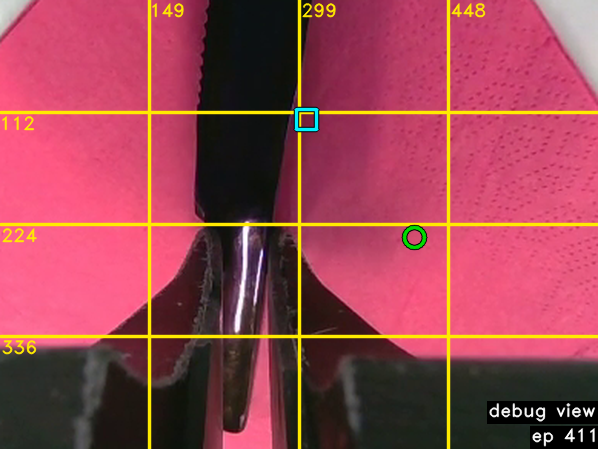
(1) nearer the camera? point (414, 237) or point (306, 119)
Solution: Point (306, 119).
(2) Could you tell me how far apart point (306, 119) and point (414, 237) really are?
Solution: 4.2 cm.
